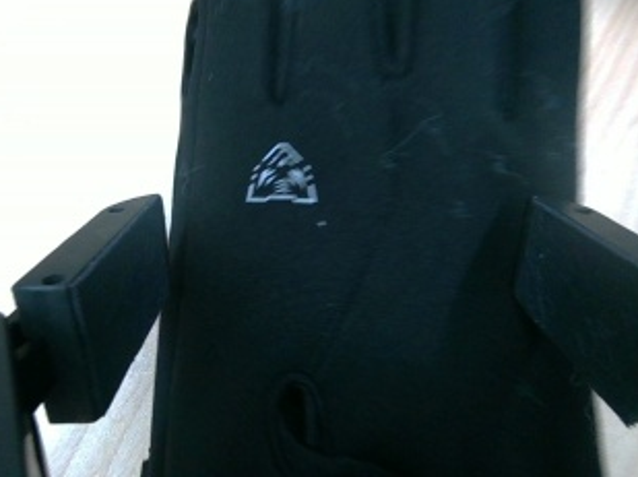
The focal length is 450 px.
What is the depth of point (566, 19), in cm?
13.8
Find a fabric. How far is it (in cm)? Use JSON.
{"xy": [358, 360], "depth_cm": 10.6}
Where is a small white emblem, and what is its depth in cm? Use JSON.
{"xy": [283, 180], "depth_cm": 12.3}
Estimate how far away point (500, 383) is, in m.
0.103
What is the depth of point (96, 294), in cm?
7.2
